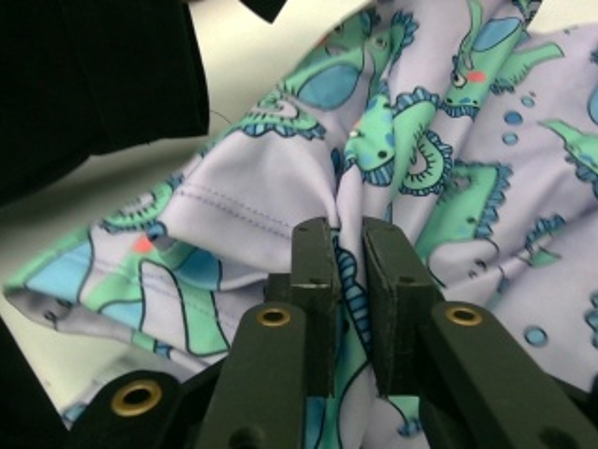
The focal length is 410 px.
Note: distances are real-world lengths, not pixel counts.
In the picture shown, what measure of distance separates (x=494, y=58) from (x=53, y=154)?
0.638ft

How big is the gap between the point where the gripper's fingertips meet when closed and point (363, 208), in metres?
0.01

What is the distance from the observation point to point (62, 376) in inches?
5.89

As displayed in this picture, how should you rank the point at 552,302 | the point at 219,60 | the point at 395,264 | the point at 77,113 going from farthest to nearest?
1. the point at 219,60
2. the point at 77,113
3. the point at 552,302
4. the point at 395,264

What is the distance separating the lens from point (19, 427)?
8.88 inches

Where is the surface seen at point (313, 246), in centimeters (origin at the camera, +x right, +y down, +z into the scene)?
(0.3, 0.5, 9.0)

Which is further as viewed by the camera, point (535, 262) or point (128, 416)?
point (535, 262)

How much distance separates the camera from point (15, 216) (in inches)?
8.07

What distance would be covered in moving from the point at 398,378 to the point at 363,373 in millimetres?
12

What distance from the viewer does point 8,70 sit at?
15.2cm

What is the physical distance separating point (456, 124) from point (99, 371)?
0.16 meters

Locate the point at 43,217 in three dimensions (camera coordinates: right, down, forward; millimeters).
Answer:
(-125, -3, 201)

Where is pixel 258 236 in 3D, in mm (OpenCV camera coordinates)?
(-11, 3, 115)

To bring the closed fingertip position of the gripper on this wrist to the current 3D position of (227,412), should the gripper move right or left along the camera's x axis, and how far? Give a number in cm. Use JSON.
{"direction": "left", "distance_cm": 2.0}

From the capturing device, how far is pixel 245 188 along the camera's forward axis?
115mm

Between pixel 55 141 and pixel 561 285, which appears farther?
pixel 55 141

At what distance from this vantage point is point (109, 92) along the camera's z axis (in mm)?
168

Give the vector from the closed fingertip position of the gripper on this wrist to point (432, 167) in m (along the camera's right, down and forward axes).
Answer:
(0.036, -0.027, 0.030)

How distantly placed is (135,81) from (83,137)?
0.04 metres

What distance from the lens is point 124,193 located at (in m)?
0.20

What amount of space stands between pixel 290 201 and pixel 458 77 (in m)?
0.10

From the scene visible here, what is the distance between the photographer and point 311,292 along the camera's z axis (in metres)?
0.07

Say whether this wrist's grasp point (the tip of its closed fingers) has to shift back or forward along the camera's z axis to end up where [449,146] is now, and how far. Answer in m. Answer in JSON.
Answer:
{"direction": "forward", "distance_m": 0.038}

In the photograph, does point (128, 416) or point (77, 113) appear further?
point (77, 113)

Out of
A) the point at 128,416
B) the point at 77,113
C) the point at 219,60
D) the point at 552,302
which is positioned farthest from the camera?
the point at 219,60

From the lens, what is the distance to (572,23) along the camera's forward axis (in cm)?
25.2
